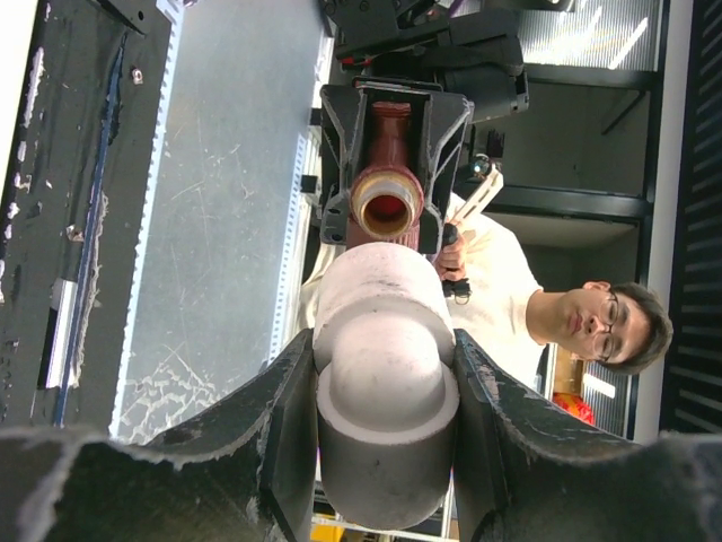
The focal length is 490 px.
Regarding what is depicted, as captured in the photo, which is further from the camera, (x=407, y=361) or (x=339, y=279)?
(x=339, y=279)

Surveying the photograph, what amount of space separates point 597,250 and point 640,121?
1.138 m

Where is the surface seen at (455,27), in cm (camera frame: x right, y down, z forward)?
(6.2, -16.0, 31.7)

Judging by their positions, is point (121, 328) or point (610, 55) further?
point (610, 55)

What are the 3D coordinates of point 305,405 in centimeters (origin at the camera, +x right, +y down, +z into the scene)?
(-1.2, 2.9, 10.5)

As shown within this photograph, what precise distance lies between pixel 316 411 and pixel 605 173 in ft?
15.669

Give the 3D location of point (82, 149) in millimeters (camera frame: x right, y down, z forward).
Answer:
(-181, -79, 329)

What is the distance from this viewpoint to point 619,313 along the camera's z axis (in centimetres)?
102.2

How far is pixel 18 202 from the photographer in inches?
11.30

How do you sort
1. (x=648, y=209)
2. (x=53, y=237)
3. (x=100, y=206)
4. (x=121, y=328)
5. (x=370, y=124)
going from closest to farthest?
1. (x=370, y=124)
2. (x=53, y=237)
3. (x=100, y=206)
4. (x=121, y=328)
5. (x=648, y=209)

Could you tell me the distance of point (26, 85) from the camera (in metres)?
0.284

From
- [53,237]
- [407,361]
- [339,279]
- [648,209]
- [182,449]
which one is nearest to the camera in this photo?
[182,449]

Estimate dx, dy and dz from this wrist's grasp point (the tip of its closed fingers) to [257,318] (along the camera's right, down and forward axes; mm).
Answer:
(-145, 45, 515)

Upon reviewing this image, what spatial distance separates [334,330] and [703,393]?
12.776 ft

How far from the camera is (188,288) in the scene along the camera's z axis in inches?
18.92

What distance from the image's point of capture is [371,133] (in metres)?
0.239

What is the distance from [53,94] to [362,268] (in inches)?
10.68

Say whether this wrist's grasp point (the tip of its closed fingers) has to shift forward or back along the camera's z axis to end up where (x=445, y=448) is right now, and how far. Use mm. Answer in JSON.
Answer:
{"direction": "back", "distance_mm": 45}

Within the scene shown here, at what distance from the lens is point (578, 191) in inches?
152.45

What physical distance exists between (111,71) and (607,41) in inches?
181.59

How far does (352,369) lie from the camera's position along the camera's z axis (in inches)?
4.10

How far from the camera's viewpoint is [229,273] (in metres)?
0.564

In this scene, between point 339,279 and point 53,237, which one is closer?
point 339,279

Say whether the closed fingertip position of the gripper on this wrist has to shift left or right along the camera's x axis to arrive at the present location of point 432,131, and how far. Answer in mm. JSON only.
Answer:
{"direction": "right", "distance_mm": 26}

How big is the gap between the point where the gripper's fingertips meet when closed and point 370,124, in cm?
13.1

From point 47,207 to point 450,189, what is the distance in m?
0.244

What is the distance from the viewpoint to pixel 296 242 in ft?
2.609
